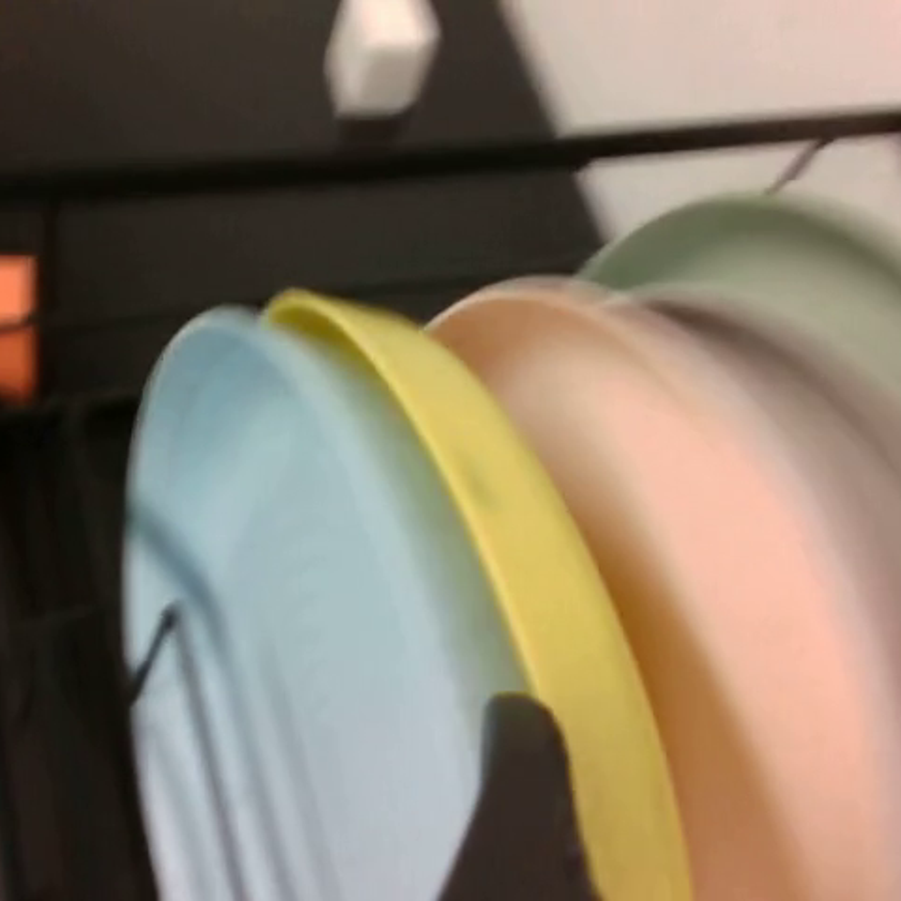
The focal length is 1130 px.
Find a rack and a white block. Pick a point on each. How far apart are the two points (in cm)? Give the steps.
Rack: pixel (14, 487), depth ~ 36.3 cm
White block: pixel (381, 47), depth ~ 47.2 cm
Difference across the image ~ 21.6 cm
Depth difference = 47.2 - 36.3 = 10.9 cm
Straight-line distance = sqrt(difference across the image**2 + depth difference**2) = sqrt(21.6**2 + 10.9**2) = 24.2 cm
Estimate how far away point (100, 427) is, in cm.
38.2
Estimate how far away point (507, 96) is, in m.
0.508
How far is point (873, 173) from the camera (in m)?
0.396
